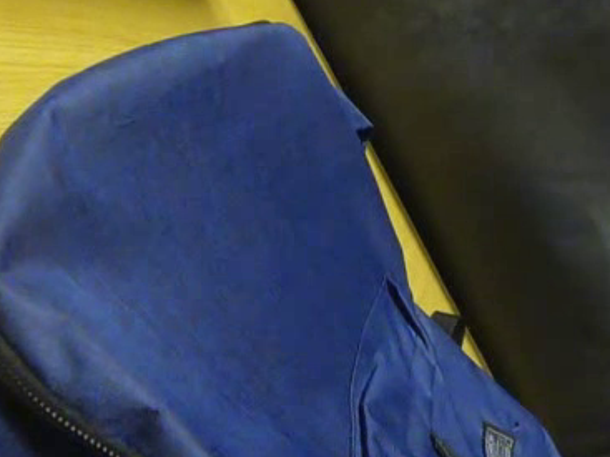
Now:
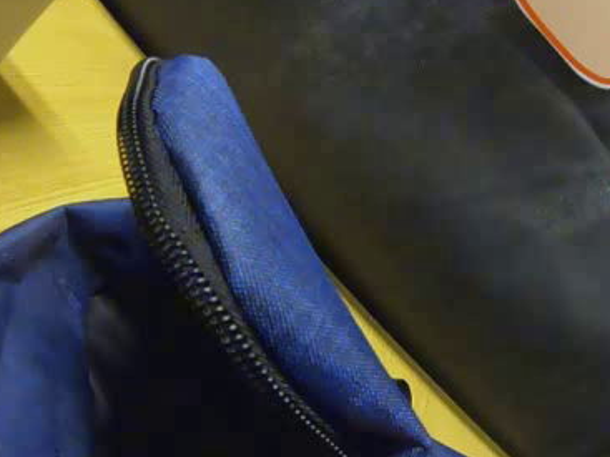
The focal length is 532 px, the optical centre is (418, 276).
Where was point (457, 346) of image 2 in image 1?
[511, 311]
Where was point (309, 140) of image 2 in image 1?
[430, 92]
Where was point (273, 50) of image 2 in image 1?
[418, 5]
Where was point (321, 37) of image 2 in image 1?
[466, 3]
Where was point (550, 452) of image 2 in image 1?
[569, 436]
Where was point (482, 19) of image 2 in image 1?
out of view
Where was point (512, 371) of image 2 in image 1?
[554, 346]
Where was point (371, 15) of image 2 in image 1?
out of view
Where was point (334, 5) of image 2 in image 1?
out of view
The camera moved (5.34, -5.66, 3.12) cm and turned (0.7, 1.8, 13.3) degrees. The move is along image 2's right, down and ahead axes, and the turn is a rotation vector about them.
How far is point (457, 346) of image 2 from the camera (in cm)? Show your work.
In image 1: (511, 311)
Lens distortion: too large to triangulate
Estimated depth ≈ 57.5 cm
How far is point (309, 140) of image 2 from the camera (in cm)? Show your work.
In image 1: (430, 92)
Lens distortion: too large to triangulate
Estimated depth ≈ 50.8 cm
